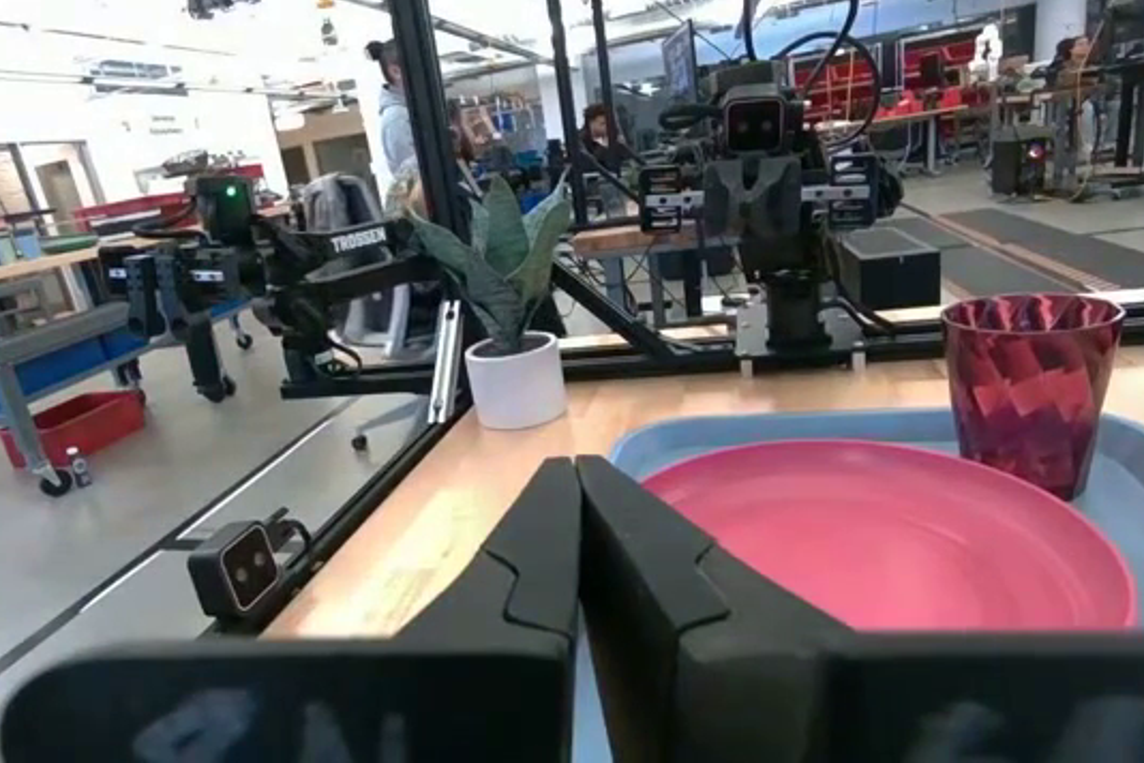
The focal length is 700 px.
Operator: Measure the cup for me, longest side. Roughly is fine. Use a full sentence.
Robot: At full length, the cup measures close to 5 inches.
Operator: Compute the depth of the tray @ <1142, 502> in camera coordinates. Roughly is fine. Use a full sentence.
Robot: Measured from the camera, the tray @ <1142, 502> is 16 inches away.
Operator: Distance of the cup @ <1031, 343> relative to the plate @ <898, 534>? Roughly is fine. Use a full sentence.
Robot: The distance of the plate @ <898, 534> from the cup @ <1031, 343> is about 5 inches.
Operator: how far away is the plate from the camera in this shot
Roughly is fine. Use a full sentence.
Robot: The range from the camera to the plate is 16 inches.
